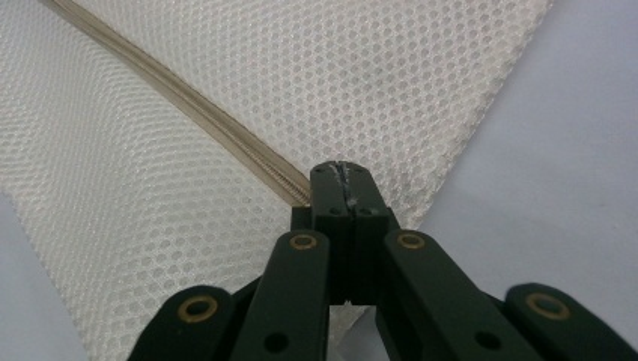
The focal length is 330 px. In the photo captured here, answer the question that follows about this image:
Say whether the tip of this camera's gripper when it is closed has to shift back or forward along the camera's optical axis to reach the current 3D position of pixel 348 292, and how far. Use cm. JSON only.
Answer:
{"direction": "back", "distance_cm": 3.6}

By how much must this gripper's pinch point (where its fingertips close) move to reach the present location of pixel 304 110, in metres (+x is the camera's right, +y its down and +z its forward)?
(-0.014, -0.032, 0.006)

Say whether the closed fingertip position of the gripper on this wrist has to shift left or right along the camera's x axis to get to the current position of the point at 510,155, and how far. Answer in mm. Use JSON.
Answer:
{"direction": "right", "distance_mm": 53}

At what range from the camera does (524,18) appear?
0.383ft

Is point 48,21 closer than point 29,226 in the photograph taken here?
No

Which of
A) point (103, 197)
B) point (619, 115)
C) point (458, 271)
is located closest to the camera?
point (458, 271)

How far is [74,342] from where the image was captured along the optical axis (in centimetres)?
12.3

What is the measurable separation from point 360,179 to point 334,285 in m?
0.028

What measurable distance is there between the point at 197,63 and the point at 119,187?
0.062m

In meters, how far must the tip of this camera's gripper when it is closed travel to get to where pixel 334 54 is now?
0.059

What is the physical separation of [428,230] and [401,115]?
0.037 meters

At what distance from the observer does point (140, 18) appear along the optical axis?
0.521 ft

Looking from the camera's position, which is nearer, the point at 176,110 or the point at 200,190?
the point at 200,190

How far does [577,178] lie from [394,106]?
0.060 metres

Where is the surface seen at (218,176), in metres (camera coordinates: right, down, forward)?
(-0.033, -0.001, 0.110)

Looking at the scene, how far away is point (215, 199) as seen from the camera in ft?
0.342

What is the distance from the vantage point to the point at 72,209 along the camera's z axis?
138 mm

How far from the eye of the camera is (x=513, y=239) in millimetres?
98

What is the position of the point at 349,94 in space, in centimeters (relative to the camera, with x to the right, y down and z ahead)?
(1.2, -3.2, 12.0)

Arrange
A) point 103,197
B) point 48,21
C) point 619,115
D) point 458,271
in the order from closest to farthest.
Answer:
point 458,271
point 619,115
point 103,197
point 48,21

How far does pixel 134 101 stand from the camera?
145 mm

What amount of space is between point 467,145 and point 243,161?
0.076 metres

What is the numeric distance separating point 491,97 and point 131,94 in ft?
0.487

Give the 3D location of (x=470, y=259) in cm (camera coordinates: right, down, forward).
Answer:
(4.6, 2.4, 10.0)

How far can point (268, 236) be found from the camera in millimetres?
98

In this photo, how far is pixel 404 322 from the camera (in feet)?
0.204

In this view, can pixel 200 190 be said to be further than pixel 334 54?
No
